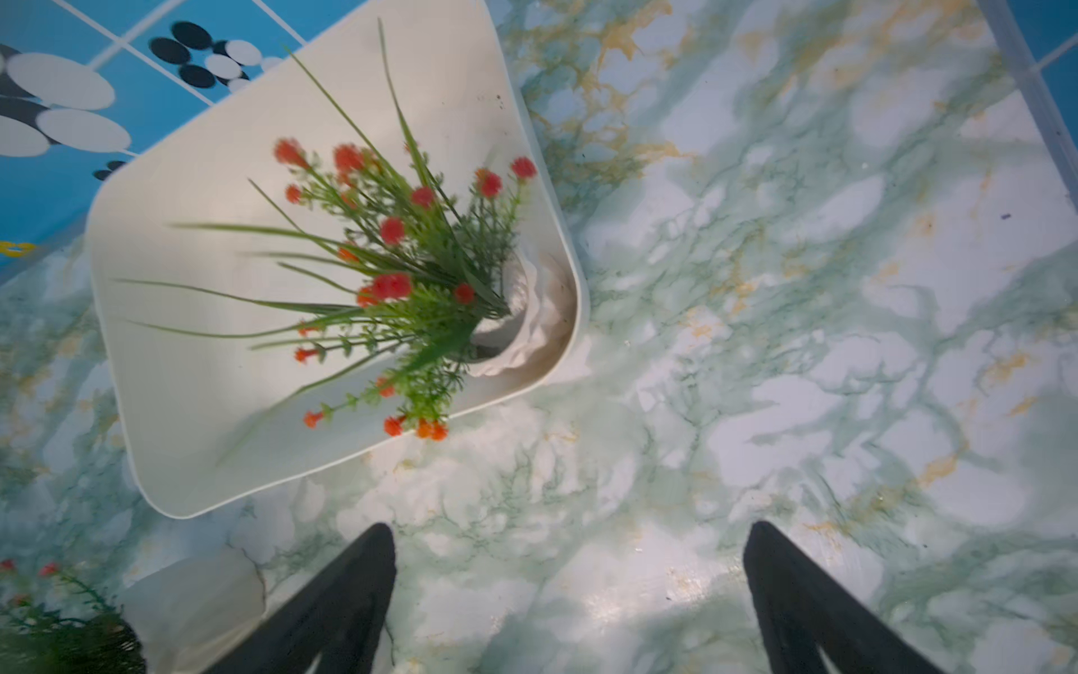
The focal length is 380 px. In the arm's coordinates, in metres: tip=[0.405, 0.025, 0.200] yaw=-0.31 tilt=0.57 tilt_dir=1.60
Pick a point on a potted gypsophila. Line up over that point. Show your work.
Potted gypsophila: at (447, 284)
Going straight down, the gripper lands at: (610, 426)
Gap right in the picture: about -0.063 m
Gap up in the picture: about 0.074 m
Picture right, in the arm's axes = (cos(yaw), sin(yaw)) = (cos(-0.31), sin(-0.31)) = (0.952, -0.305)
Picture up, in the arm's axes = (-sin(yaw), cos(yaw)) = (0.305, 0.952)
Move = gap right * picture right + gap up * picture up = -0.063 * (0.952, -0.305) + 0.074 * (0.305, 0.952) = (-0.037, 0.090) m
Target = tip + move = (0.405, 0.025) + (-0.037, 0.090) = (0.368, 0.115) m
Length of the move = sqrt((-0.037)^2 + 0.090^2) = 0.097 m
Already lined up (within 0.02 m)? 0.097 >= 0.02, so no
